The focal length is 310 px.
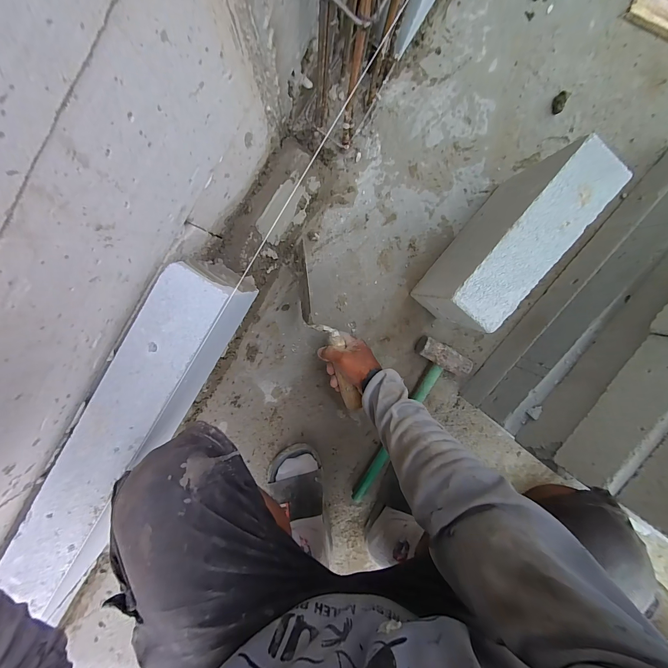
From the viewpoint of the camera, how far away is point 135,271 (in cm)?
34.2

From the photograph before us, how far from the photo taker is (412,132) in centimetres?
55.6

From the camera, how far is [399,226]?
0.578m

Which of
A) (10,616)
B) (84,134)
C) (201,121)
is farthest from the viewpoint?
(201,121)

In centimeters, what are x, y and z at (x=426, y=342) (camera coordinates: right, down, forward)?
(16.9, 1.6, 57.7)

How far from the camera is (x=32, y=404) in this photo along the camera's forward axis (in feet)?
1.024

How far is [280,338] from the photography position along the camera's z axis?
1.959 ft

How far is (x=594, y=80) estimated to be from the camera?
0.556 meters

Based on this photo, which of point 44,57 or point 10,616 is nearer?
point 44,57

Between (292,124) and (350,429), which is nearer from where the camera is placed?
(292,124)

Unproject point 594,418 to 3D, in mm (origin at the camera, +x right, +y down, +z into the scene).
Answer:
(324, 106, 391)

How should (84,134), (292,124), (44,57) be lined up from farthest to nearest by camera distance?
(292,124) → (84,134) → (44,57)

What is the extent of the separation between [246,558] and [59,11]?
435 millimetres

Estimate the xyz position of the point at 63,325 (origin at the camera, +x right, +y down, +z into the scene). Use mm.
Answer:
(-245, -8, 284)

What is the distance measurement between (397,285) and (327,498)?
45.8 centimetres

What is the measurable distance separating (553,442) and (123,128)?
0.569 meters

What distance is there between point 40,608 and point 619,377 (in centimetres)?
80.3

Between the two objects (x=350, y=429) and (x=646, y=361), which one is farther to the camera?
(x=350, y=429)

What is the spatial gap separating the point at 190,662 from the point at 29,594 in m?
0.270

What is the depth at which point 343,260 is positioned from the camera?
1.899 feet

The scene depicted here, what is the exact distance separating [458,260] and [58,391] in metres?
0.616

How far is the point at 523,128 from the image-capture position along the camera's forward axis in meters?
0.569

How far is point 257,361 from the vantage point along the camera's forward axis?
0.601 metres
